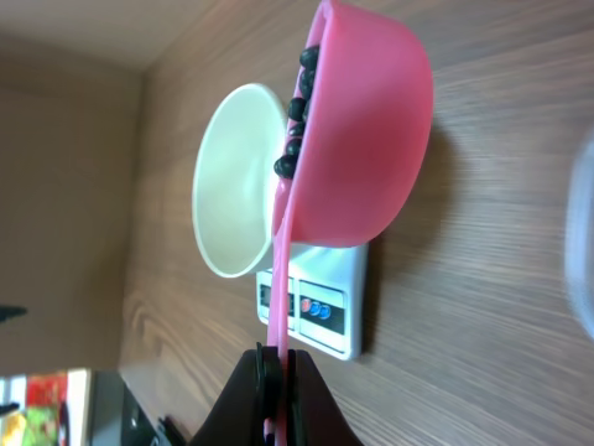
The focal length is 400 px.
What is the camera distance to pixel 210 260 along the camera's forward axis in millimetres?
376

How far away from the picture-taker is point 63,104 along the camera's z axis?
931 millimetres

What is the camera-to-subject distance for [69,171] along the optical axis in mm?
944

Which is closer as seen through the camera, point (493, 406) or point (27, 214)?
point (493, 406)

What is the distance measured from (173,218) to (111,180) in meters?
0.344

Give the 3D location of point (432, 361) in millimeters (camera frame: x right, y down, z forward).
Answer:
(99, 101, 298)

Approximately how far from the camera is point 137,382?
89.1 cm

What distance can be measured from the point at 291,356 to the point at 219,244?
0.322m

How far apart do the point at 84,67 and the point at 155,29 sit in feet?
0.923

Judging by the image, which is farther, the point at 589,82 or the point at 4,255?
the point at 4,255

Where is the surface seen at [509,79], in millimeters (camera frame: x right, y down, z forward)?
(139, -94, 268)

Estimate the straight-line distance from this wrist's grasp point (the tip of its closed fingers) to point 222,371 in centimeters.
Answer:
50.6

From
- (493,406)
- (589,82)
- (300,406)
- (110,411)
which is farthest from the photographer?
(110,411)

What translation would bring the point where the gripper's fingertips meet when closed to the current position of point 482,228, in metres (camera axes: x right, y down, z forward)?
(0.129, -0.031, 0.181)

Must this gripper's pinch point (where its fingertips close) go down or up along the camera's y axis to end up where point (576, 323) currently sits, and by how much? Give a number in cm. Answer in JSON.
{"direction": "down", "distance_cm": 2.1}

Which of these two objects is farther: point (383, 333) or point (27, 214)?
point (27, 214)

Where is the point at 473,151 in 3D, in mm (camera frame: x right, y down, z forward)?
(122, -50, 284)

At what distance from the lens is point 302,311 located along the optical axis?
39.2 cm

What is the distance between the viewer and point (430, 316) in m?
0.302

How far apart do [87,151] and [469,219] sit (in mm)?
948

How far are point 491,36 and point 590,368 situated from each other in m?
0.215

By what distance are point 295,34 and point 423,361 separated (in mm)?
381

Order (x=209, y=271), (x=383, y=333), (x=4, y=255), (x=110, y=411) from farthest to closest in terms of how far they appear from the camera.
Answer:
1. (x=110, y=411)
2. (x=4, y=255)
3. (x=209, y=271)
4. (x=383, y=333)

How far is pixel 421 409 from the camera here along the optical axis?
0.991 ft

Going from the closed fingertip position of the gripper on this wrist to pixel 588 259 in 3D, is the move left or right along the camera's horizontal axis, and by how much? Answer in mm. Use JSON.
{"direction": "right", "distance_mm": 122}

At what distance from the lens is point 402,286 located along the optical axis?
1.061ft

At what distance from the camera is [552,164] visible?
0.243 metres
